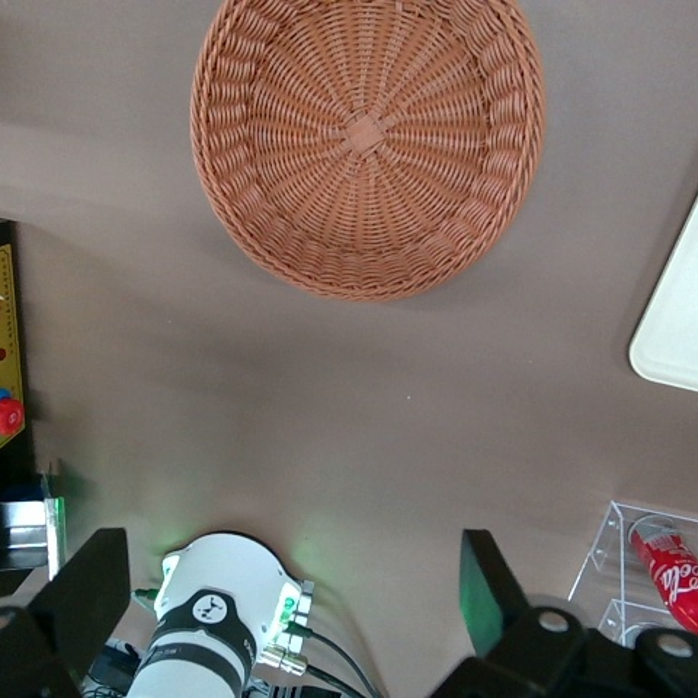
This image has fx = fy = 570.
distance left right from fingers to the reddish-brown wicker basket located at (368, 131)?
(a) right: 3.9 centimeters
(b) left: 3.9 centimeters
a
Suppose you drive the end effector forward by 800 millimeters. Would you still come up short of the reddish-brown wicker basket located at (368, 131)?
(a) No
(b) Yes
a
